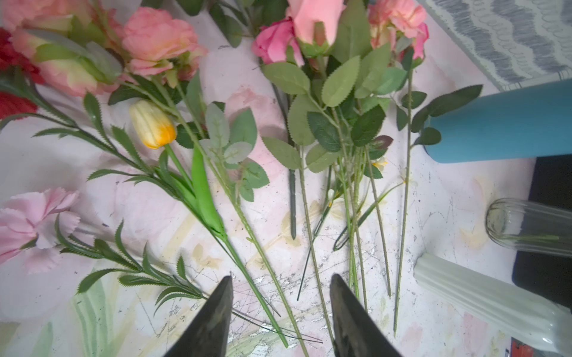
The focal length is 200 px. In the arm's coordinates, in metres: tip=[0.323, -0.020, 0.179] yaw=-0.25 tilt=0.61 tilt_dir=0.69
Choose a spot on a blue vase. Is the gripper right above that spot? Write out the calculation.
Blue vase: at (513, 124)
Spot straight below the gripper: (231, 219)
Offset right in the picture ≈ 0.334 m
Offset up in the picture ≈ 0.109 m
Picture right, in the arm's axes = (cos(yaw), sin(yaw)) = (cos(-0.25), sin(-0.25)) = (0.969, -0.247)
Picture up, in the arm's axes = (-sin(yaw), cos(yaw)) = (0.247, 0.969)
Move = offset right * picture right + offset up * picture up = 0.334 * (0.969, -0.247) + 0.109 * (0.247, 0.969) = (0.351, 0.023) m
Target = tip + move = (0.323, -0.020) + (0.351, 0.023) = (0.674, 0.003) m
Distance to move = sqrt(0.351^2 + 0.023^2) = 0.352 m
Lined up (within 0.02 m)? 0.352 >= 0.02, so no
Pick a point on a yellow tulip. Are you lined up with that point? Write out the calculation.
Yellow tulip: at (153, 125)
Spot straight below the gripper: (231, 219)
Offset right in the picture ≈ -0.076 m
Offset up in the picture ≈ 0.094 m
Picture right, in the arm's axes = (cos(yaw), sin(yaw)) = (cos(-0.25), sin(-0.25)) = (0.969, -0.247)
Picture up, in the arm's axes = (-sin(yaw), cos(yaw)) = (0.247, 0.969)
Move = offset right * picture right + offset up * picture up = -0.076 * (0.969, -0.247) + 0.094 * (0.247, 0.969) = (-0.050, 0.110) m
Target = tip + move = (0.323, -0.020) + (-0.050, 0.110) = (0.273, 0.090) m
Distance to move = sqrt((-0.050)^2 + 0.110^2) = 0.121 m
Lined up (within 0.02 m)? 0.121 >= 0.02, so no
